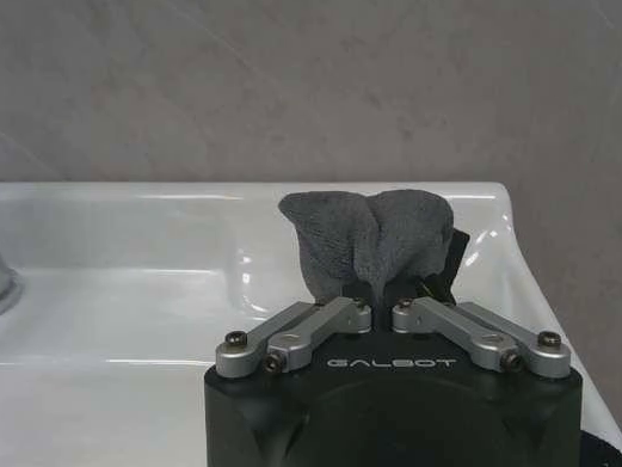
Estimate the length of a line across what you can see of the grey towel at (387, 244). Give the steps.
Physical size ≈ 6.7 cm
Edges: (299, 247), (447, 243)
Size in the image = √((447 − 299)² + (247 − 243)²) = 148 px
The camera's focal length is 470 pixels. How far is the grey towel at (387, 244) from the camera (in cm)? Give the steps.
Depth = focal length × physical size ÷ size in the image = 470 × 6.7 ÷ 148 = 21.3 cm
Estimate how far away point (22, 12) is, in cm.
31.0
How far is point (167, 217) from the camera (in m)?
0.356
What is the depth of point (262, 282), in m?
0.345
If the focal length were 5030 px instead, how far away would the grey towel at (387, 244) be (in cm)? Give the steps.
Depth = focal length × physical size ÷ size in the image = 5030 × 6.7 ÷ 148 = 227.7 cm
